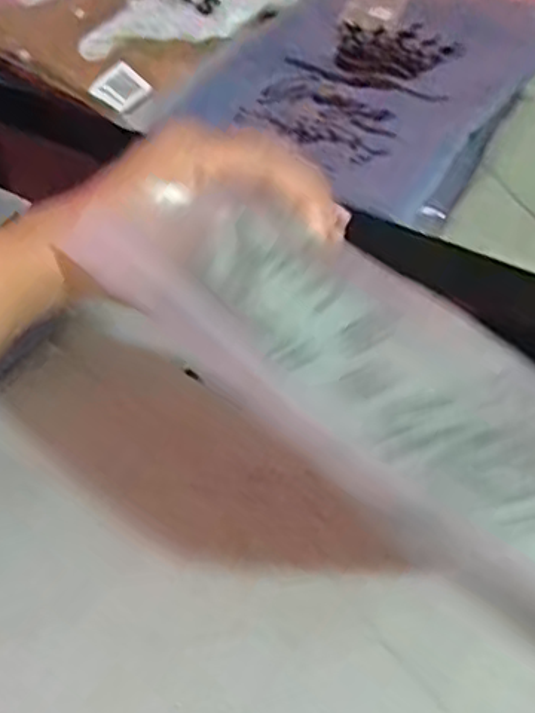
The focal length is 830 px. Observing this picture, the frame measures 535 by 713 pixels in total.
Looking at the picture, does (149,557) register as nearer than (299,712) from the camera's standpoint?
No

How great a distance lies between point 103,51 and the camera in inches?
31.18

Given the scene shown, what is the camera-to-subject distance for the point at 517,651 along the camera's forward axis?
599mm

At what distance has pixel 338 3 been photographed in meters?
0.884

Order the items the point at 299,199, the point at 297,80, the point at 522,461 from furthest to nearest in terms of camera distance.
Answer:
1. the point at 297,80
2. the point at 299,199
3. the point at 522,461

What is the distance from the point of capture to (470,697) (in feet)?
1.940

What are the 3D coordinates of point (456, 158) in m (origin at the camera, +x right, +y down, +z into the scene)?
(0.157, -0.165, 0.701)

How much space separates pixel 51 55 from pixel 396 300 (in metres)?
0.606

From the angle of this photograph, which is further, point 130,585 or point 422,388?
point 130,585

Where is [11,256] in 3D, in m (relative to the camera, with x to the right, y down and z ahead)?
(-0.102, -0.040, 0.328)

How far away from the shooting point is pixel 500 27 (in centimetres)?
82.8

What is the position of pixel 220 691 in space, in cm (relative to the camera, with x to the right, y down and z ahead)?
(-3.5, 25.2, 62.5)

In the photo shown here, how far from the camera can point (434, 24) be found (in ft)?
2.784

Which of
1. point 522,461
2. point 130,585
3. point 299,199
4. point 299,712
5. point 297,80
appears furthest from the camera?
point 297,80

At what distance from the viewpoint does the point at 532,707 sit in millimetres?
580

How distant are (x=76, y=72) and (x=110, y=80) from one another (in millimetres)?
40

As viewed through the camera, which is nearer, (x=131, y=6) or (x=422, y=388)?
(x=422, y=388)

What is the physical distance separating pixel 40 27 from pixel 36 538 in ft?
1.605

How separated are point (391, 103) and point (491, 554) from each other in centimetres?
62.3

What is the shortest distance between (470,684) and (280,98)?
0.527 metres

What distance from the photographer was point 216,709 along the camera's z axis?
61.6 cm

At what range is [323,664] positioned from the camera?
627 millimetres

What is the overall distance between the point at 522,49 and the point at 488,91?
8.2 centimetres
